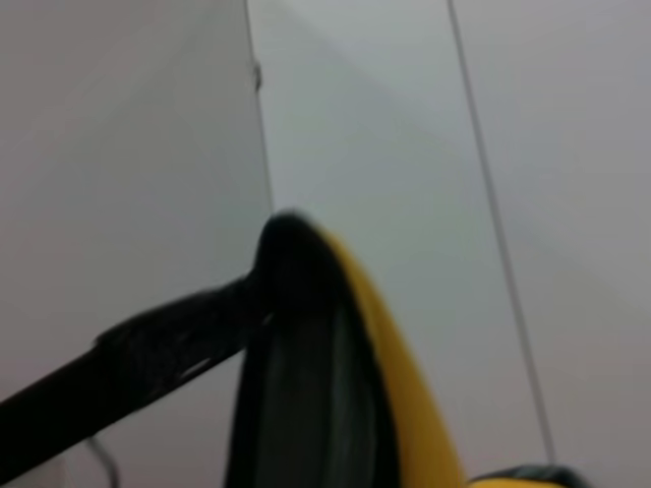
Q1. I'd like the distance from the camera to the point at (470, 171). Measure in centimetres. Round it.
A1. 65 cm

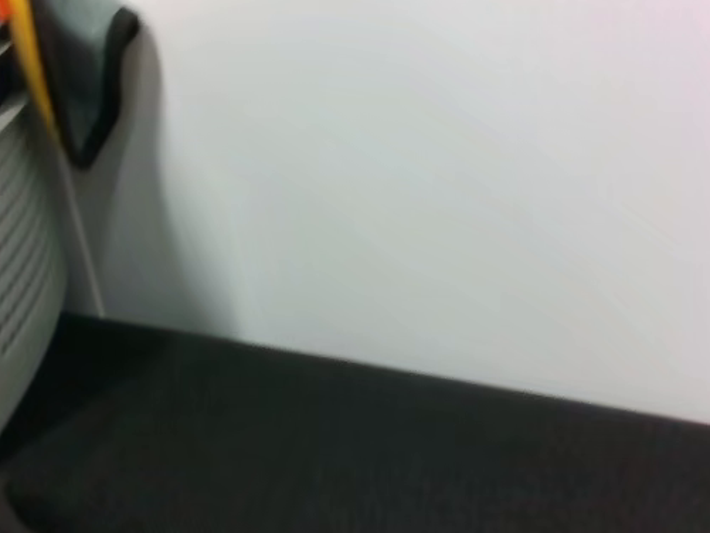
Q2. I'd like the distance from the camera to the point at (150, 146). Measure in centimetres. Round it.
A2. 50 cm

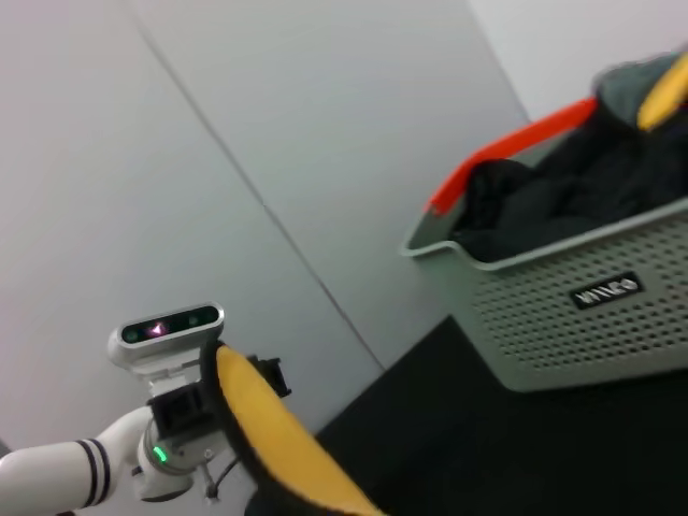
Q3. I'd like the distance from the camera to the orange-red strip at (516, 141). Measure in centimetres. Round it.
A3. 78 cm

